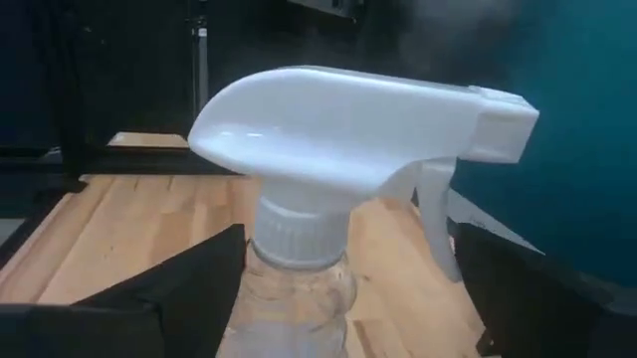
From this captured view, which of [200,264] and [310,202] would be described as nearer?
[200,264]

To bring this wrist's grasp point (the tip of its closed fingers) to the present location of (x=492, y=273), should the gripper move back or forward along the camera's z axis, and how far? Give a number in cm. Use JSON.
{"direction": "back", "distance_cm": 2.3}

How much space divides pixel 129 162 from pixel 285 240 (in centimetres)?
55.1

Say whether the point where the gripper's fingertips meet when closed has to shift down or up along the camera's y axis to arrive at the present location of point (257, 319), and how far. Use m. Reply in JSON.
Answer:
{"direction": "down", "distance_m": 0.031}

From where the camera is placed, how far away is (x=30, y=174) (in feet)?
1.631

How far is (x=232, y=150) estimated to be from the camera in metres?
0.095

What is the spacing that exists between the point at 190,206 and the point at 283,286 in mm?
419

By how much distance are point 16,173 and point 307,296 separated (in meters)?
0.606

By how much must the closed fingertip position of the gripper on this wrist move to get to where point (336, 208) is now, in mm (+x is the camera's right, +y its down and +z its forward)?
(-5, -10, -8)

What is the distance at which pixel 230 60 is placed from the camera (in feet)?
1.619

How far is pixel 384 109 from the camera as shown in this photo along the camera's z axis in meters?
0.087

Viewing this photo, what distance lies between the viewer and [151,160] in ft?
1.863

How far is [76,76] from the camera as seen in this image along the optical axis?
46.5 centimetres

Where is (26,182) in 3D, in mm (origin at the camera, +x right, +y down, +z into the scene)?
(-445, 2, 482)

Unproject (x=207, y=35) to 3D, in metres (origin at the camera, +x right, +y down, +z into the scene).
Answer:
(-0.169, -0.218, 0.479)

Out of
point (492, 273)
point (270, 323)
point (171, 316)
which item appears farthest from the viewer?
point (270, 323)

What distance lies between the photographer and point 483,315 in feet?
0.299

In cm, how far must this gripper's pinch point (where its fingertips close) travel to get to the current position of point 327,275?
1.7

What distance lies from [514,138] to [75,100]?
581mm

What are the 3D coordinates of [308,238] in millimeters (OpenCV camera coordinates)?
(-4, 19, 106)

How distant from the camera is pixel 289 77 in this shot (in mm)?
88

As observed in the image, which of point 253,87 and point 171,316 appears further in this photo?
point 253,87

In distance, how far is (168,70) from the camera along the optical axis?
50.2 centimetres

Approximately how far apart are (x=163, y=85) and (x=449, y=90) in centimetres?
52.9

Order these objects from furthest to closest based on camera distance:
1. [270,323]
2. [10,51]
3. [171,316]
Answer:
[10,51] > [270,323] > [171,316]

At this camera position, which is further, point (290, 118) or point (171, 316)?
point (290, 118)
